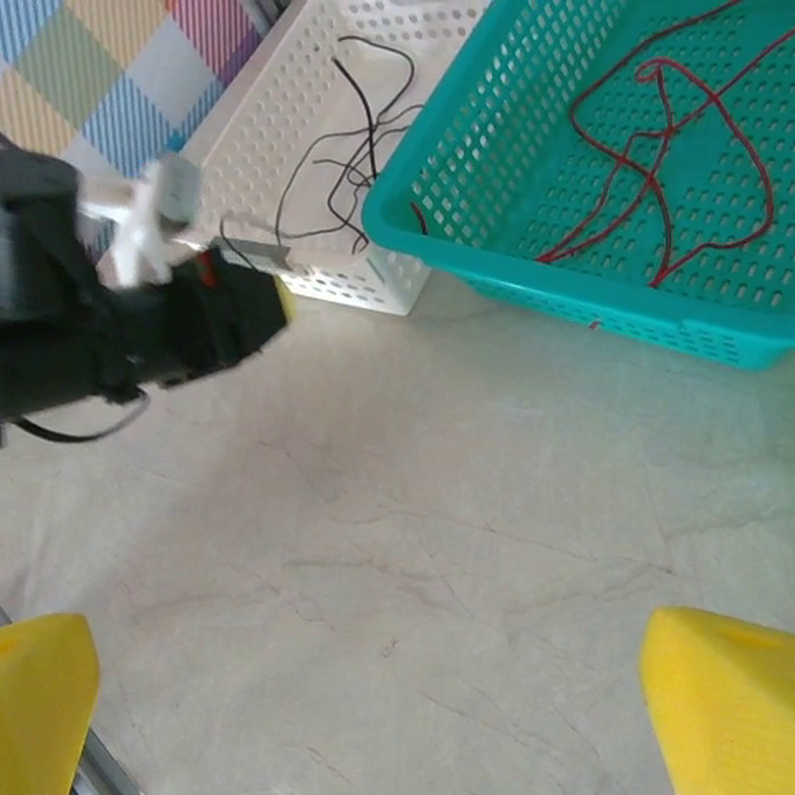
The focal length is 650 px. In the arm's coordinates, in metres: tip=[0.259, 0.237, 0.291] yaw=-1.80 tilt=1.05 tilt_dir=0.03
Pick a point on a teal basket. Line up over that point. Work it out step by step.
Teal basket: pixel (501, 178)
Going straight down, the gripper lands at: (602, 741)
Offset right in the image: about 0.001 m
Offset up in the image: about 0.346 m
Image right, in the arm's axes = (cos(yaw), sin(yaw)) = (cos(-1.80), sin(-1.80)) = (-0.227, -0.974)
Image up, in the arm's axes = (-sin(yaw), cos(yaw)) = (0.974, -0.227)
Move = offset right * image right + offset up * image up = 0.001 * (-0.227, -0.974) + 0.346 * (0.974, -0.227) = (0.337, -0.080) m
Target = tip + move = (0.259, 0.237) + (0.337, -0.080) = (0.596, 0.157) m
Distance to move = sqrt(0.337^2 + (-0.080)^2) = 0.346 m
Lined up to begin with (within 0.02 m)? 0.346 >= 0.02, so no
